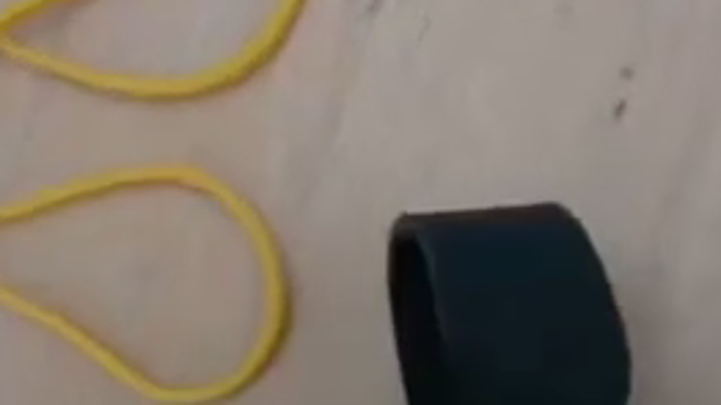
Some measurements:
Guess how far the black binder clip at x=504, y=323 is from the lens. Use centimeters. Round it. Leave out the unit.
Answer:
9
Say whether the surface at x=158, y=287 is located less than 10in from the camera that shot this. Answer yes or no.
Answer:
Yes
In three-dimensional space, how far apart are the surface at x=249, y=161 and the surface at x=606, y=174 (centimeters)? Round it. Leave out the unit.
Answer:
5
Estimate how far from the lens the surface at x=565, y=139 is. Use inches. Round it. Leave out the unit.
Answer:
4
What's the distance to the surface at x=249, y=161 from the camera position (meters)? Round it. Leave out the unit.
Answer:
0.12
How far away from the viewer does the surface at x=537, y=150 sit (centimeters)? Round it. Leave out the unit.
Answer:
11
